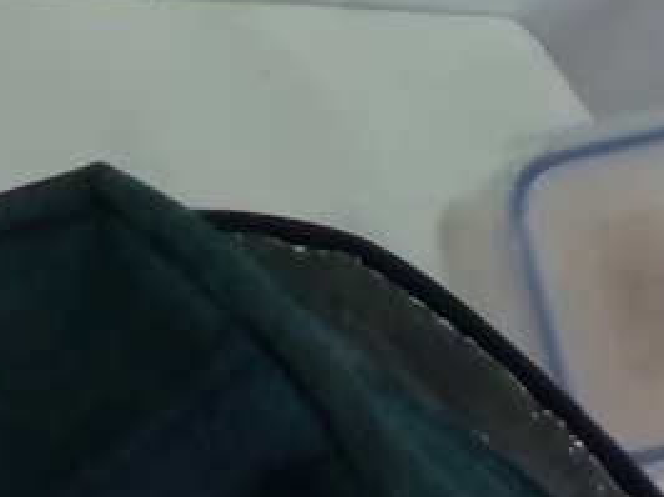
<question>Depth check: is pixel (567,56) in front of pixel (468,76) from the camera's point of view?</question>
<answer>nope</answer>
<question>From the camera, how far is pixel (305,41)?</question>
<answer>0.737 meters or so.</answer>
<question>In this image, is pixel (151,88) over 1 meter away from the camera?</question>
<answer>nope</answer>
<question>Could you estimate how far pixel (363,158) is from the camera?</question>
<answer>It's roughly 0.713 meters from the lens.</answer>
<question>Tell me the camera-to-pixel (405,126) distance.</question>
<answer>Maybe 0.765 meters.</answer>
